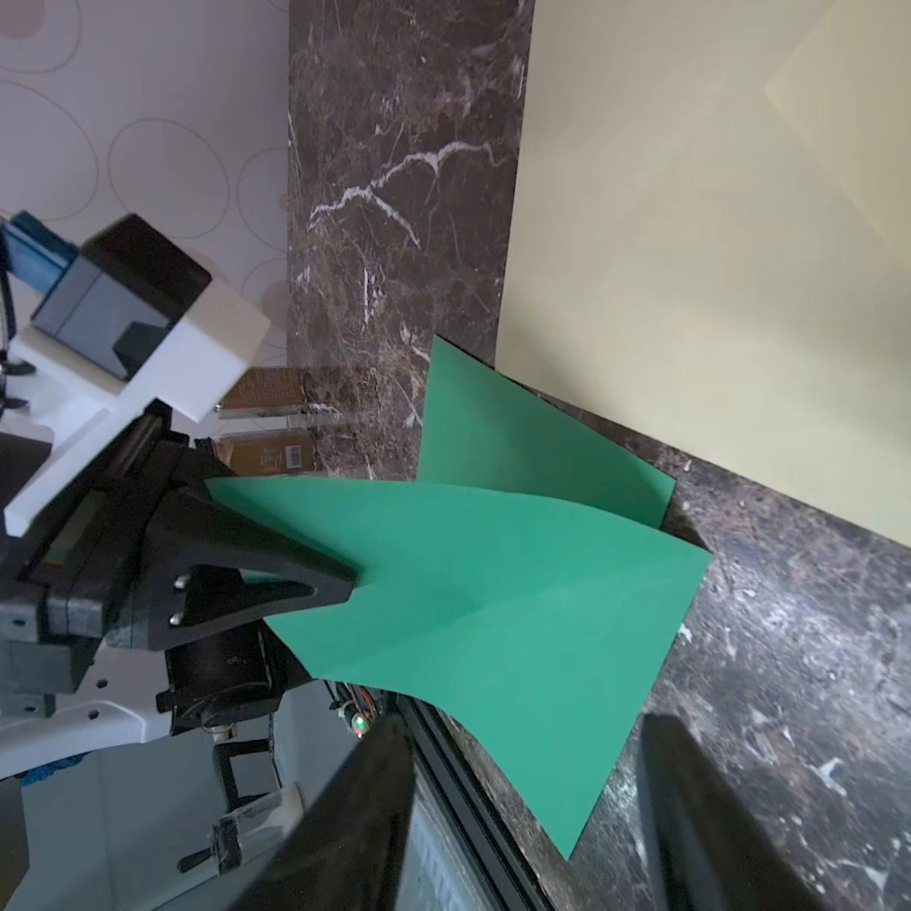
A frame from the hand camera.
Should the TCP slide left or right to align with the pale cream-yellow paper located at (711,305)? The answer is right.
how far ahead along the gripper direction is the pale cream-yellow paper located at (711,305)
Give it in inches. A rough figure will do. That'd be 5 inches.
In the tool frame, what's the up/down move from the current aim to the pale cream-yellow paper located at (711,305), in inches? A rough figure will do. Move 2 inches up.
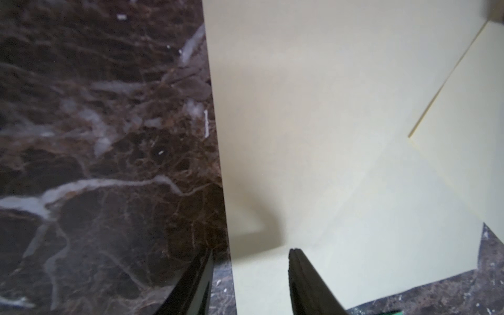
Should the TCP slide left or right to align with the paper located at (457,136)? The answer is right.
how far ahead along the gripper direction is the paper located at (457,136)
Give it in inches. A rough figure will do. That'd be 2 inches.
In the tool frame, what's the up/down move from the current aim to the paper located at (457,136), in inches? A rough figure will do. Move 2 inches up.
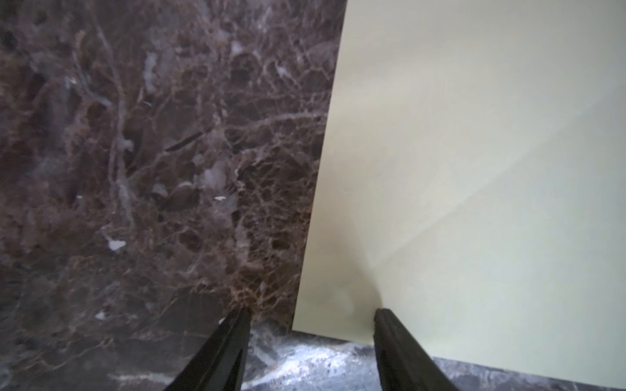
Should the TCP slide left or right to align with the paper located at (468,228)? The answer is right.
